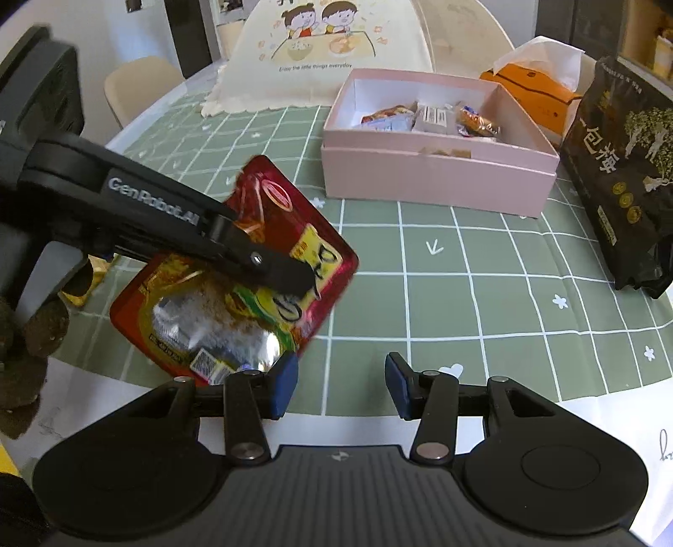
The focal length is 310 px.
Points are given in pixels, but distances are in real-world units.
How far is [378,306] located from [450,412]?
0.130 m

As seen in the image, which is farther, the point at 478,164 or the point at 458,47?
the point at 458,47

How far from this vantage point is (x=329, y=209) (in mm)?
259

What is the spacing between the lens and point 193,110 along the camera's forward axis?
0.462 m

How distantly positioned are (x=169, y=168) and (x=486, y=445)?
41.6 centimetres

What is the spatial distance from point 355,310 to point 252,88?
0.427 meters

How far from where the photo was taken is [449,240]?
230mm

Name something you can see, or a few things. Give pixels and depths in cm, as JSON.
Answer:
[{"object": "red snack packet", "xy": [236, 290], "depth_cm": 14.5}]

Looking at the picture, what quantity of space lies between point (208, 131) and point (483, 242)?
0.394 metres

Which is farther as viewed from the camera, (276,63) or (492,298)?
(276,63)

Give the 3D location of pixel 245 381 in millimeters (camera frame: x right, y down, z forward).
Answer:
(-27, 28, 84)

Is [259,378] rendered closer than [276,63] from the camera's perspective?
Yes

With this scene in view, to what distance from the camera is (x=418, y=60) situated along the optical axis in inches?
13.43

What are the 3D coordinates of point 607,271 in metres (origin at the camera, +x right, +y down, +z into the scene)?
(0.236, -0.010, 0.202)

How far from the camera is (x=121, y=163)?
78 millimetres

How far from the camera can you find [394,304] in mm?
199

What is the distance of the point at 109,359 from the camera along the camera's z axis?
0.182 meters

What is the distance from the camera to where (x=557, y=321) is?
180mm
